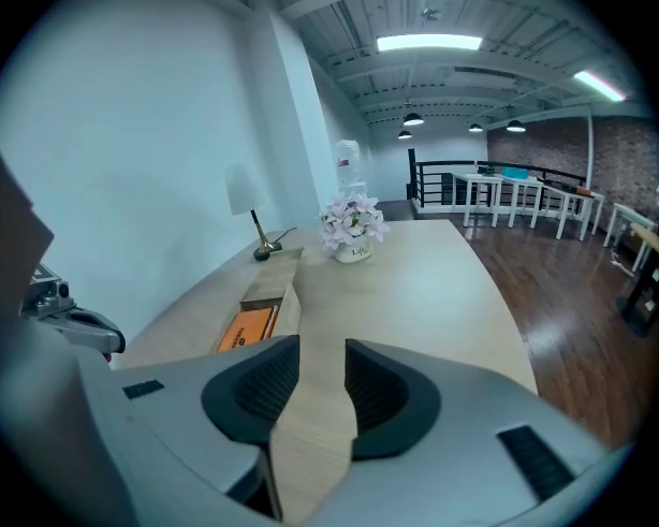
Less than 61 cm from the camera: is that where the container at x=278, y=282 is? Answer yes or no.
yes
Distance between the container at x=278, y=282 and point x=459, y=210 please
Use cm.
354.9 cm
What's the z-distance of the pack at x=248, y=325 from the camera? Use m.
0.240 m
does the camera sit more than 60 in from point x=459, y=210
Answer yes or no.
yes
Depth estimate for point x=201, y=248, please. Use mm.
608 mm
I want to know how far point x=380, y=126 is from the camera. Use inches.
162.8 in
